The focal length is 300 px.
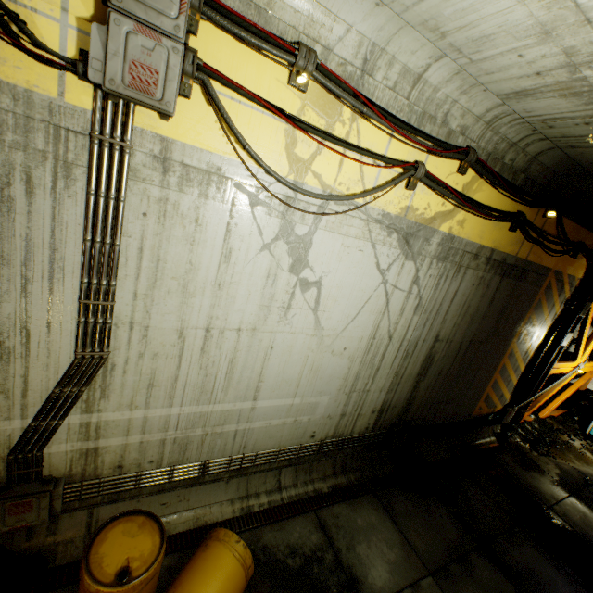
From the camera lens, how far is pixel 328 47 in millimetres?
3209

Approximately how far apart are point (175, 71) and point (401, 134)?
2.78m

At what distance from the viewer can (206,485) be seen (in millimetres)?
4957

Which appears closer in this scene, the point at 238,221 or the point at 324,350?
the point at 238,221

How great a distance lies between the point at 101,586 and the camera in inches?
113

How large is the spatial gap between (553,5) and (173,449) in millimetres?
6372

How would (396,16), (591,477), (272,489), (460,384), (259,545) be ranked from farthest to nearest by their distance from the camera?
(591,477)
(460,384)
(272,489)
(259,545)
(396,16)

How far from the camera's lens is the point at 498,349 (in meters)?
7.62

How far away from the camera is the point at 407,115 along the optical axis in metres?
3.94

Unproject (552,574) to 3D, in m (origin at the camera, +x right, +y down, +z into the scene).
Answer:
(4.84, 5.26, 5.61)

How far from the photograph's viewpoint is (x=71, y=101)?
99.5 inches

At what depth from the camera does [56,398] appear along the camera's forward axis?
3381 millimetres

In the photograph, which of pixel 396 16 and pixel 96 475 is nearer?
pixel 396 16

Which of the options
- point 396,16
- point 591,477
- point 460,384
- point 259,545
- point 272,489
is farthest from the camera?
point 591,477

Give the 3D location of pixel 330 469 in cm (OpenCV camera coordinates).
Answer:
(71, 364, 625)

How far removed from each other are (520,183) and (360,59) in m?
4.03

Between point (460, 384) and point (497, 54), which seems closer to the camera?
point (497, 54)

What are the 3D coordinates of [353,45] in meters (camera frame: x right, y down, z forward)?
(0.63, -2.78, 3.29)

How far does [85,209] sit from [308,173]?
241 cm

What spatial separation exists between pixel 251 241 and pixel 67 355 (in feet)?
7.94

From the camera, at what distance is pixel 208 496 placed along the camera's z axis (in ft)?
16.4

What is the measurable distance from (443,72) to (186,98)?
123 inches

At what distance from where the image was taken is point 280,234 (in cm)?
382
